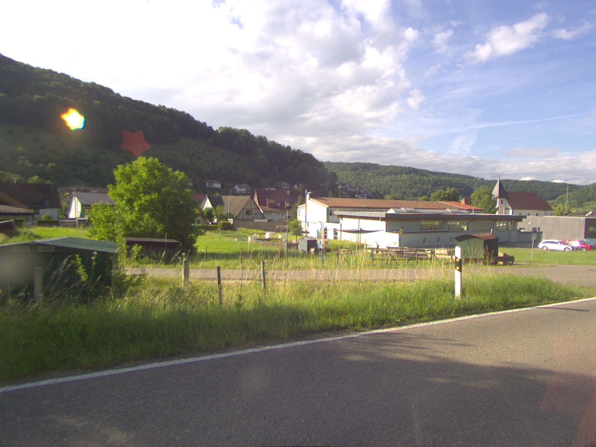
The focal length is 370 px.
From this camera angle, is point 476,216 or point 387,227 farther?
point 476,216

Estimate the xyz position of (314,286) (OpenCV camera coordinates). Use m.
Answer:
(0.33, 1.22, 7.43)

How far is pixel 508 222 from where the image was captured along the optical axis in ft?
220

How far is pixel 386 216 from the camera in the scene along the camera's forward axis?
54.4 meters

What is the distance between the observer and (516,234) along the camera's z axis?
69064mm

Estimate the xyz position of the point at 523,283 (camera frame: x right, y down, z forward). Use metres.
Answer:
(5.07, 1.29, 8.18)

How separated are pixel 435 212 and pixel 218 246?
1381 inches

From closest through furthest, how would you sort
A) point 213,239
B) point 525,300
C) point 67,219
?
point 525,300 → point 213,239 → point 67,219

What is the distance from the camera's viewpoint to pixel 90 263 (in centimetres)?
662

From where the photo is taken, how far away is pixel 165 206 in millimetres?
33480

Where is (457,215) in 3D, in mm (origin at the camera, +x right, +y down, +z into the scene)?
(26967, -1316, 61527)

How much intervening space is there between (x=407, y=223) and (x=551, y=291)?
164ft

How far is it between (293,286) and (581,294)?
21.5 feet

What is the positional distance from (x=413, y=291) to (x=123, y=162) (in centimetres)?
3291

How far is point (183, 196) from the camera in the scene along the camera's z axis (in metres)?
32.9

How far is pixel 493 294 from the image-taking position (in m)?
7.25

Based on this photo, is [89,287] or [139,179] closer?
[89,287]

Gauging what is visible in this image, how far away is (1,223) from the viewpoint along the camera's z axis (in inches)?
1864

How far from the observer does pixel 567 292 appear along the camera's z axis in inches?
327

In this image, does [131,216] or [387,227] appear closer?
[131,216]

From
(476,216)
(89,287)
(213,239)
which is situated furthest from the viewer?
(476,216)

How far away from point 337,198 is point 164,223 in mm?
49633

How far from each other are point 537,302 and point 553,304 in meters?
0.27
